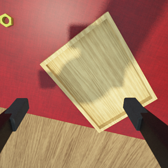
Which of the point at [79, 86] and the nut at [3, 21] is the camera farther from? Answer in a sentence.
The point at [79, 86] is deeper.
Depth estimate for the point at [82, 100], please. Round it. Tell me briefly.
Depth: 11 inches.
The tray at [99, 73] or the point at [166, 128], farther from camera? Tell me briefly.
The tray at [99, 73].
What distance is the point at [21, 20] from the camera at? Round it. Answer in a sentence.
I'd say 8 inches.
From where the camera is, is the point at [123, 97] the more distant one compared to the point at [7, 65]? Yes or no?
yes
Using depth, how far is the point at [112, 158] from the point at [82, 100]? Round it. Tell me briefly.
58 inches
